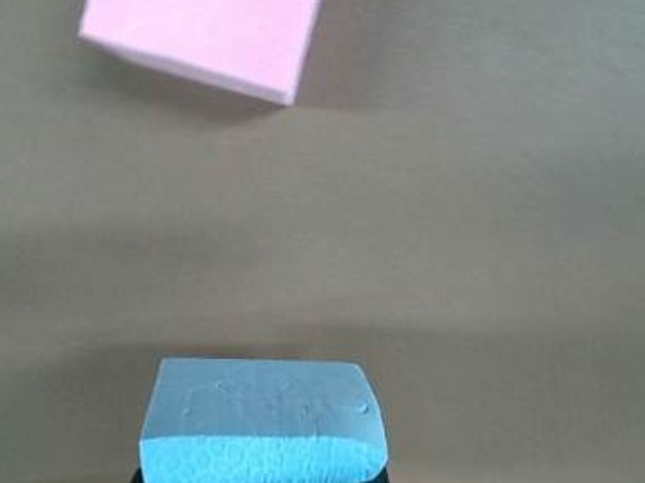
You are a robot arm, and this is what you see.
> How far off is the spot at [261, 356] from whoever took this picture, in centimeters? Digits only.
25.8
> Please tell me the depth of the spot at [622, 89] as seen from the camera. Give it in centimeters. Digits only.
24.8
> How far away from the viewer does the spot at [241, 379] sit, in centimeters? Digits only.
17.4
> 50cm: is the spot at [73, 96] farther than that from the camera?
Nope
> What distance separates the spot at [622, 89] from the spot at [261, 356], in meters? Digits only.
0.172
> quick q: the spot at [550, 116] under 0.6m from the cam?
Yep
